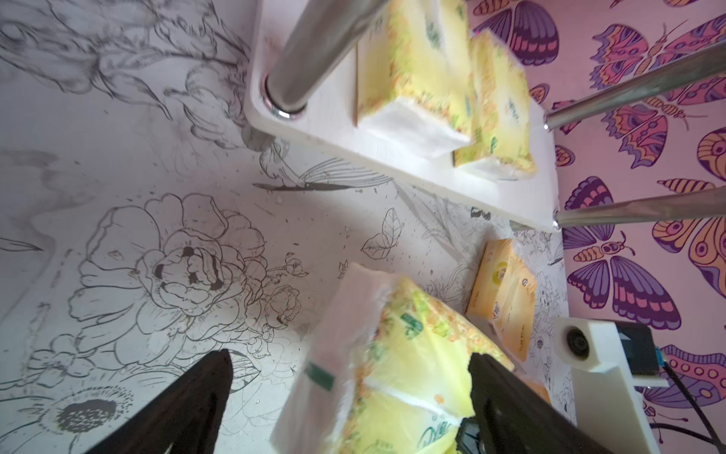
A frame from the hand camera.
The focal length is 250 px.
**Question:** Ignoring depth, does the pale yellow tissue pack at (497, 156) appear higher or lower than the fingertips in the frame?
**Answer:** In the frame, the pale yellow tissue pack at (497, 156) appears higher than the fingertips.

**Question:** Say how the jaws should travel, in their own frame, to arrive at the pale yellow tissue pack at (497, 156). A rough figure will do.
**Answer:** Should be 13 centimetres to the right, 3 centimetres up and 17 centimetres forward.

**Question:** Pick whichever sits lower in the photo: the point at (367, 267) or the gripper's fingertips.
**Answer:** The gripper's fingertips are lower in the photo.

